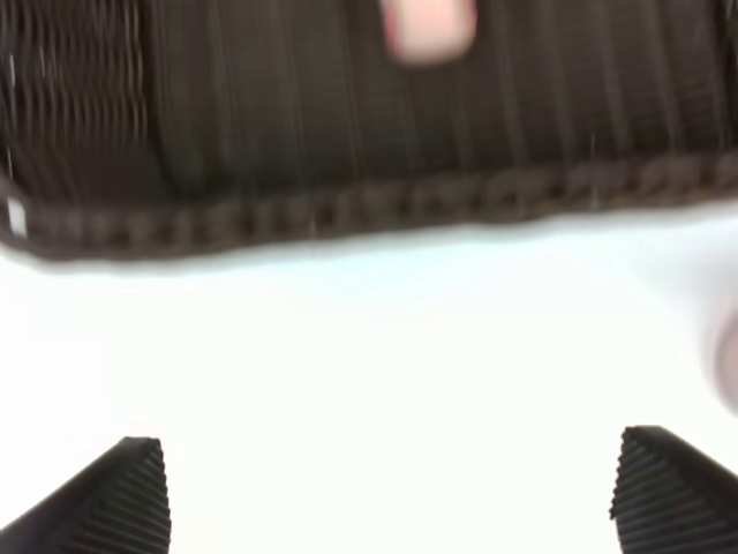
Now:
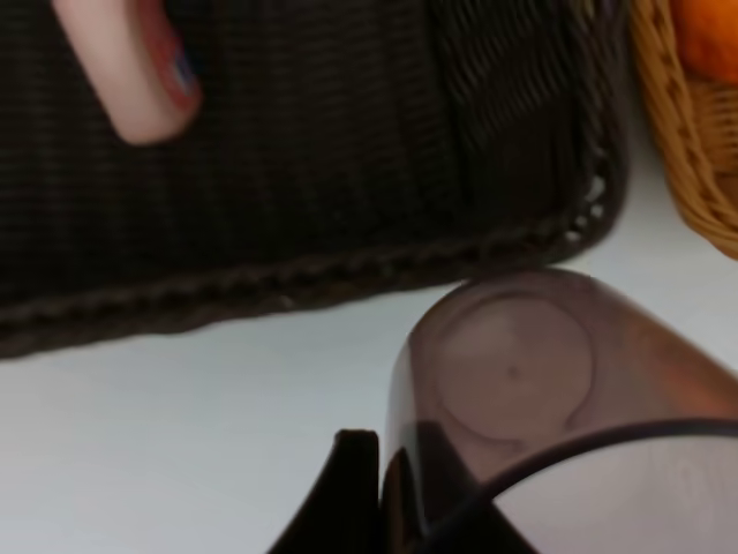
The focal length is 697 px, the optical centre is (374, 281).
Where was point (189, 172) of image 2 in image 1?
[413, 98]
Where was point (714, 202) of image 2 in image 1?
out of view
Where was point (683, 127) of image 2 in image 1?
out of view
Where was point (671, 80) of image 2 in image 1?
out of view
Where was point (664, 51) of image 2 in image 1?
out of view
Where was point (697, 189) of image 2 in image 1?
out of view
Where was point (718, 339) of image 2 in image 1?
out of view
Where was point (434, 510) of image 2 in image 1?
on the gripper
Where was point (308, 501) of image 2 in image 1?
on the gripper
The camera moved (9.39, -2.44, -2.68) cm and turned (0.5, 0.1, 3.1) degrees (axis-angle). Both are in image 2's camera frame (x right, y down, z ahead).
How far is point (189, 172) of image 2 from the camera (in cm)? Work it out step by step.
Match in image 1: (413, 98)
Lens distortion: small
Without the rotation = (413, 98) rotated by (-0.5, -0.1, -3.1) degrees = (402, 103)
Parallax in x = 402 - 189 = 213 px
Pixels from centre = 402 - 374 = 28 px
Depth = (focal length · move right - pixels from centre · move ahead) / parallax = (697 · 9.39 - 28 · (-2.68)) / 213 = (6544.83 - (-75.04)) / 213 = 6619.87 / 213 = 31.1 cm
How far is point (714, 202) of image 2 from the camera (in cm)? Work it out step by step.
Match in image 1: out of view, so can't triangulate
Estimated depth ≈ 26.4 cm
